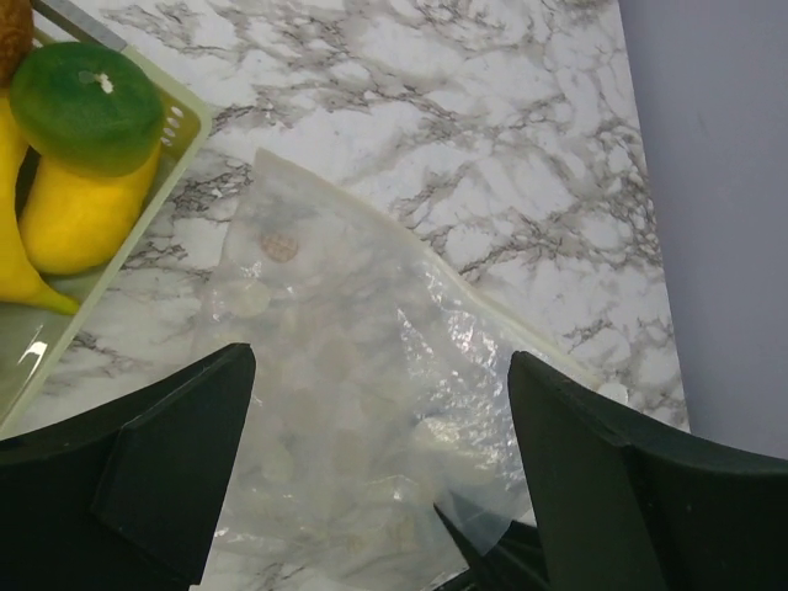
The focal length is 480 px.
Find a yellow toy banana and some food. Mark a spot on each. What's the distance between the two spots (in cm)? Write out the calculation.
Yellow toy banana: at (22, 286), depth ~ 27.7 cm
Food: at (89, 110), depth ~ 25.1 cm
Offset in the image plane ~ 10.7 cm
Depth offset = 27.7 - 25.1 = 2.6 cm
Total distance = sqrt(offset in the image plane**2 + depth offset**2) = sqrt(10.7**2 + 2.6**2) = 11.0 cm
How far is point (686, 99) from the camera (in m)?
0.70
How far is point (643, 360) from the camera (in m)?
0.69
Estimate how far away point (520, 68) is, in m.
0.60
